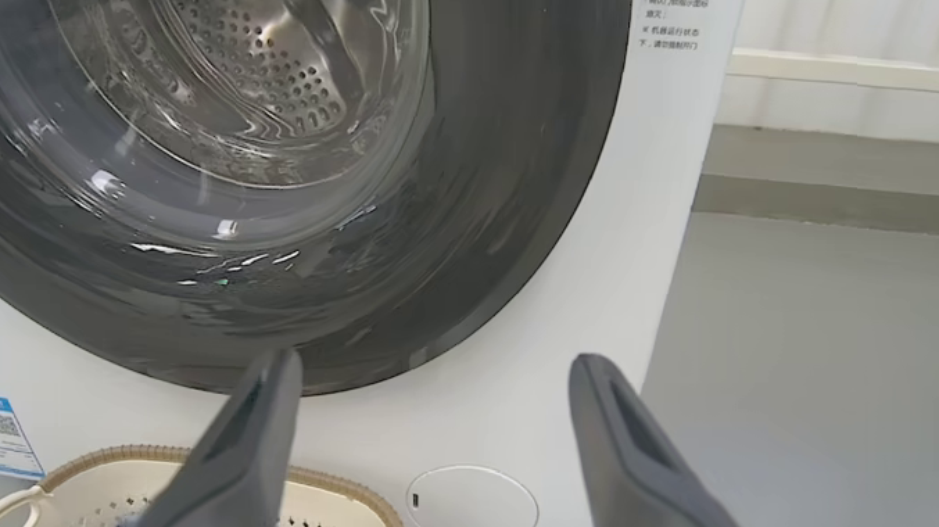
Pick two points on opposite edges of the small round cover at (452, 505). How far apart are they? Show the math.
Physical size ≈ 10.5 cm
Endpoints: (403, 499), (538, 516)
Size in pixels = √((538 - 403)² + (516 - 499)²) = 136 px
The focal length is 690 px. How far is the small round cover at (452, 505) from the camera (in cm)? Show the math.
Depth = focal length · physical size / size in pixels = 690 · 10.5 / 136 = 53.3 cm
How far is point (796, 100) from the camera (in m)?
1.215
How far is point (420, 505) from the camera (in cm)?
54.1
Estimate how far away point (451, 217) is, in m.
0.363
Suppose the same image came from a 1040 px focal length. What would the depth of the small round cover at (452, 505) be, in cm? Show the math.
Depth = focal length · physical size / size in pixels = 1040 · 10.5 / 136 = 80.3 cm
